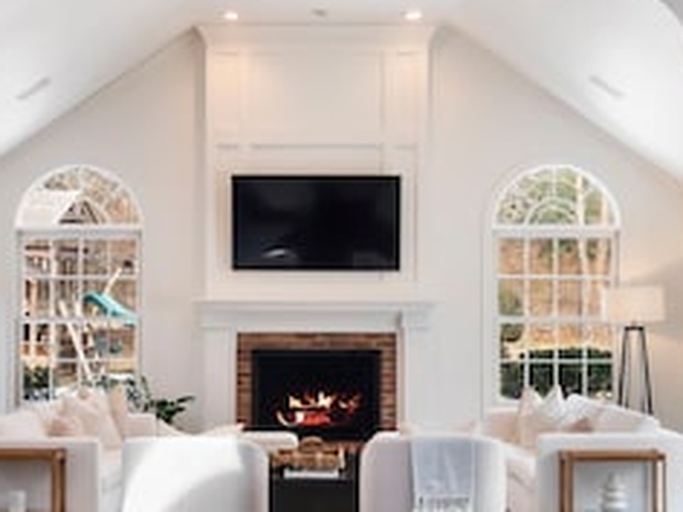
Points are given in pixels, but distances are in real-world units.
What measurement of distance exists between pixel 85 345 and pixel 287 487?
4.19m

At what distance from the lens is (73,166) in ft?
40.3

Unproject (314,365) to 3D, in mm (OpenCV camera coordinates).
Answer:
(-223, 878, 12104)

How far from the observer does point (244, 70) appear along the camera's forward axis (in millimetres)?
12084

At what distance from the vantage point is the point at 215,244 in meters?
12.0

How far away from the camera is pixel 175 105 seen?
12299mm

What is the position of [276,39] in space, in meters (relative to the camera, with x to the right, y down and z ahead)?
(-0.53, -1.77, 12.10)

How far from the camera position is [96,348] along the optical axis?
12.4 m

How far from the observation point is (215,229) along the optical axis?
12.0m

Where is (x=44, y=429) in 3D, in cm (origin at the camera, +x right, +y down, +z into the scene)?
(-175, 102, 887)

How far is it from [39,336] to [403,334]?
3.04 m

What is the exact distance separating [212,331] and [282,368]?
2.10 feet

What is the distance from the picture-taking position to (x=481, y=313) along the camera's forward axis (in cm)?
1234

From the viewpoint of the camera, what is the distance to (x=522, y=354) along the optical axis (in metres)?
12.4

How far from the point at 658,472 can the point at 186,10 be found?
5323 millimetres

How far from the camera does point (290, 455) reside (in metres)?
8.99

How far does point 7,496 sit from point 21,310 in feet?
13.6

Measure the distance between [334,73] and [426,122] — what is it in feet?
2.80
